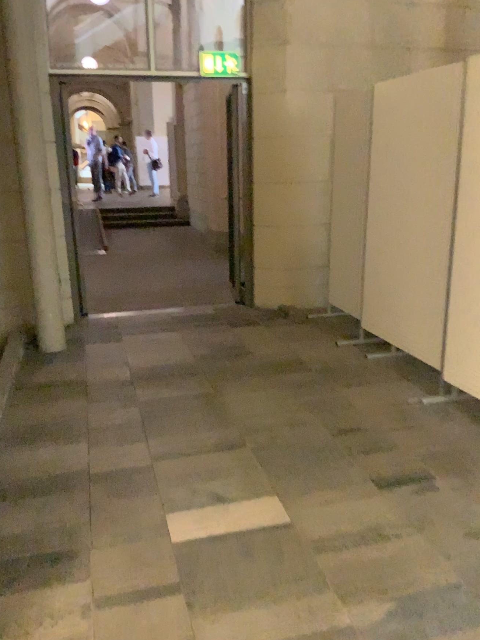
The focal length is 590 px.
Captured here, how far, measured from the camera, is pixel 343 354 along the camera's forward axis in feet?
14.6

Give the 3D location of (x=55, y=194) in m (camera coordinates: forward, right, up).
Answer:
(4.48, -1.40, 0.96)

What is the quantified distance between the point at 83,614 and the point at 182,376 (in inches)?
86.8

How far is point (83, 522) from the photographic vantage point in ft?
8.03

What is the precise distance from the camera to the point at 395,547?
225 centimetres

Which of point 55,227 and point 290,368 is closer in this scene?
point 290,368

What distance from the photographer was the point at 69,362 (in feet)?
14.4

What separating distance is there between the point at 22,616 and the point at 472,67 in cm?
318

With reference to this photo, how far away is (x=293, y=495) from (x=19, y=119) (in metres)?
3.56

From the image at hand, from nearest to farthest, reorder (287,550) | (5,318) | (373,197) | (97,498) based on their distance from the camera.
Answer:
(287,550) → (97,498) → (373,197) → (5,318)

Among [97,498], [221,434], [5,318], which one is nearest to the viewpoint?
[97,498]

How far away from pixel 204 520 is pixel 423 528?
88 cm

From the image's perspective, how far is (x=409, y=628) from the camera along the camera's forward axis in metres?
1.88

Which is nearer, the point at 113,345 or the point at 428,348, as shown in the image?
the point at 428,348

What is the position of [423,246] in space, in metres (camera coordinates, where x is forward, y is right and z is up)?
(3.75, 1.16, 0.47)

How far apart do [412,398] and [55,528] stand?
2224 mm

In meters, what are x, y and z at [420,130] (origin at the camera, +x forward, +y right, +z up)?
(3.69, 1.13, 1.19)

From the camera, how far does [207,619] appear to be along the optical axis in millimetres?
1918

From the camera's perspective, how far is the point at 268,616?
1923 mm

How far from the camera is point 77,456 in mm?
3003

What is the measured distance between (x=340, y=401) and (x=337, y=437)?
487 mm

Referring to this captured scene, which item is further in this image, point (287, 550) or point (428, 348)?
point (428, 348)

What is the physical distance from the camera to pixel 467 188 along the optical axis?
3.19 meters
